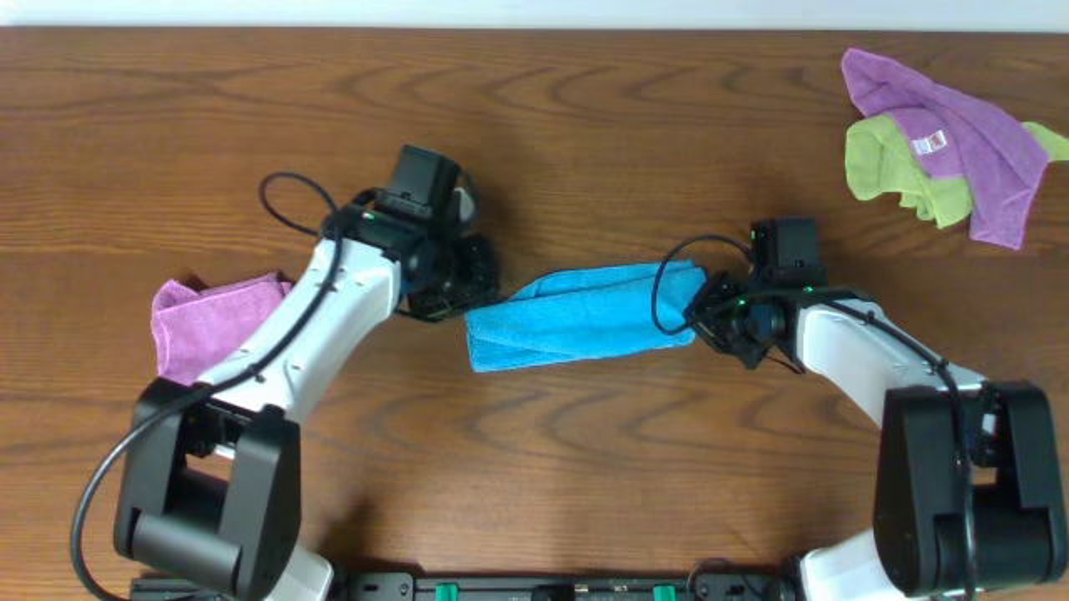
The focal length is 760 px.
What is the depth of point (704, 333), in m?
0.846
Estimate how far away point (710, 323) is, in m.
0.829
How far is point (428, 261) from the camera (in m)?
0.644
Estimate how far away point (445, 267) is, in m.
0.719
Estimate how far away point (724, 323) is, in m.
0.821
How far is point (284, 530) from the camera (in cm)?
47.3
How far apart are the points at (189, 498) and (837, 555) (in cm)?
48.8
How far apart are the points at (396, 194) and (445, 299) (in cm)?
13.1
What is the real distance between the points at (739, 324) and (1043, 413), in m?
0.353
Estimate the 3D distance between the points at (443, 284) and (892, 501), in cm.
42.2
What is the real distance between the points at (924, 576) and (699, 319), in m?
0.413
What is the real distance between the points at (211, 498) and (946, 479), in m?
0.440
